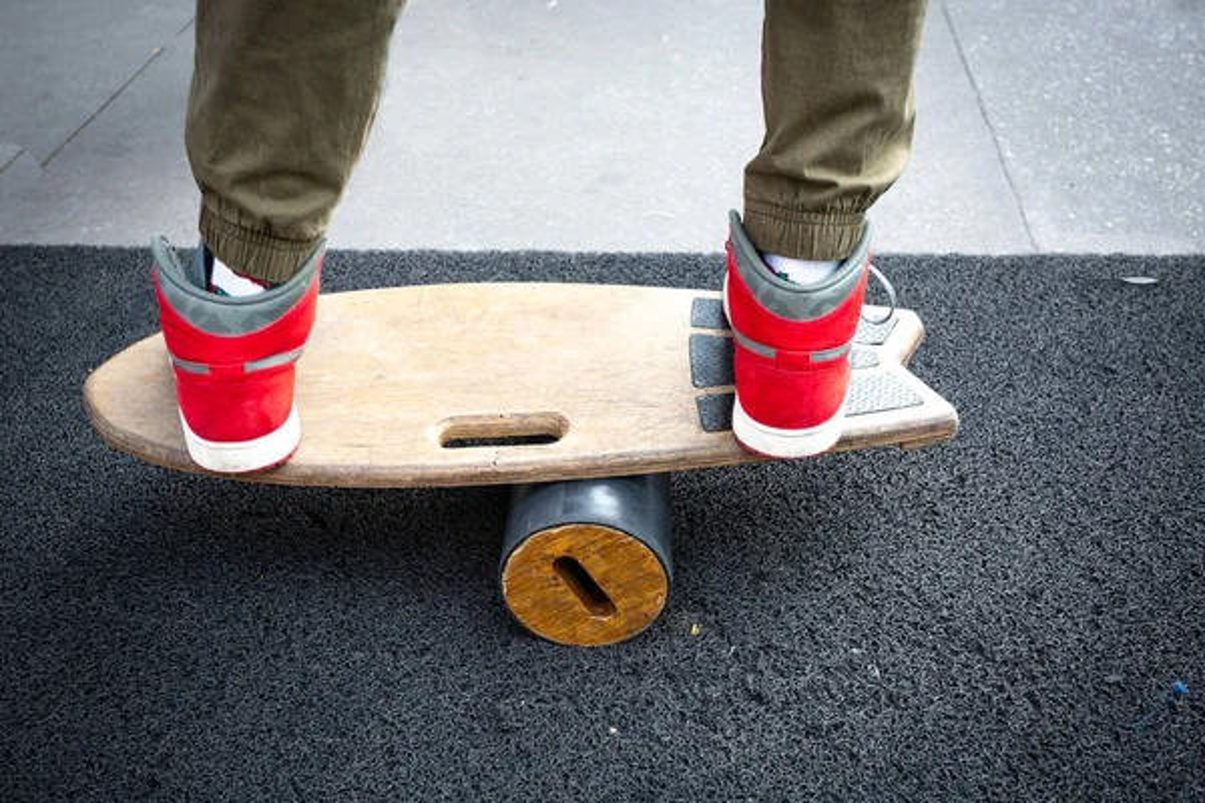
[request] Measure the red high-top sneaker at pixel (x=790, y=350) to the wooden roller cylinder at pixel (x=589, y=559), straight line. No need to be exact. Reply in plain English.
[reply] Straight-line distance, the red high-top sneaker at pixel (x=790, y=350) to the wooden roller cylinder at pixel (x=589, y=559): 0.2 meters.
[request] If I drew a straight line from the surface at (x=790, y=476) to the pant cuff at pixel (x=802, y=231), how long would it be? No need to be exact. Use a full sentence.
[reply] As the crow flies, the surface at (x=790, y=476) to the pant cuff at pixel (x=802, y=231) is 0.3 meters.
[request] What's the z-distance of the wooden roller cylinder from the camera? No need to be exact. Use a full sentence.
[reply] The wooden roller cylinder is at a depth of 1.2 meters.
